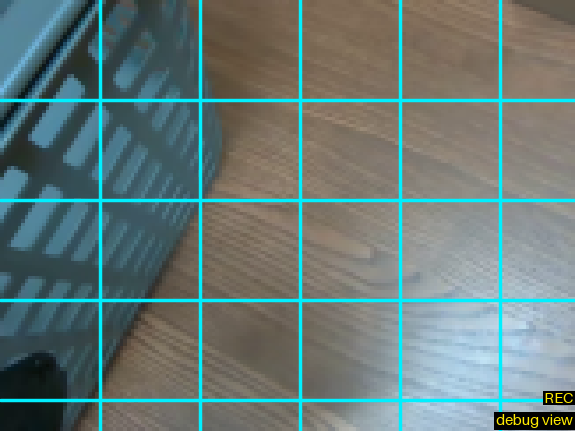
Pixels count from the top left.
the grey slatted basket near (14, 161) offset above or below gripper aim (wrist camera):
2.0 centimeters up.
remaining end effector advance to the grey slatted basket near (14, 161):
6.8 centimeters.
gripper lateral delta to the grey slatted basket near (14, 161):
9.2 centimeters left.
